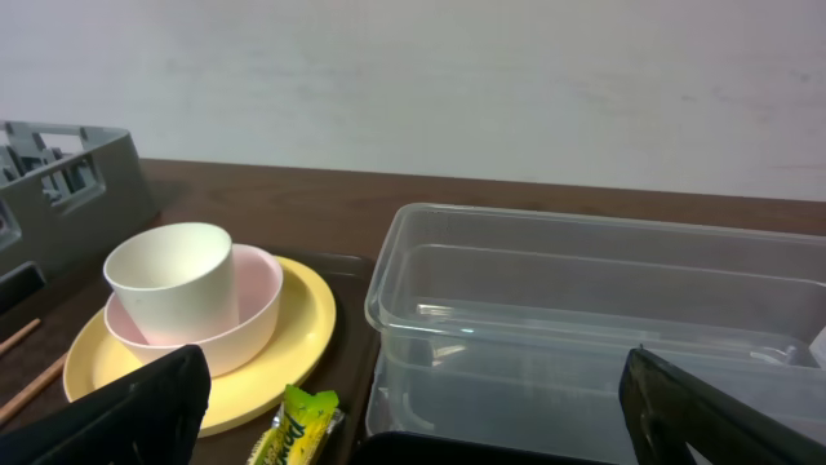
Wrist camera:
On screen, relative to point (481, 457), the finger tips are higher.
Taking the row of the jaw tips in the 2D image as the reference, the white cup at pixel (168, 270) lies above it.
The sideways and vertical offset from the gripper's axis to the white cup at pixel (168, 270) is 16.9 centimetres to the left and 7.5 centimetres down.
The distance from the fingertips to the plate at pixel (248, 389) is 23.0 centimetres.
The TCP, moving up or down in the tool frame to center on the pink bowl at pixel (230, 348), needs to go 11.6 centimetres down.
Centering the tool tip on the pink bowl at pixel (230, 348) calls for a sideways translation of 12.1 centimetres to the left.
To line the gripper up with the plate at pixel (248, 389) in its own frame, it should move 11.0 centimetres to the left and 14.4 centimetres down.
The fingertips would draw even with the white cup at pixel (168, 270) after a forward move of 18.0 centimetres.
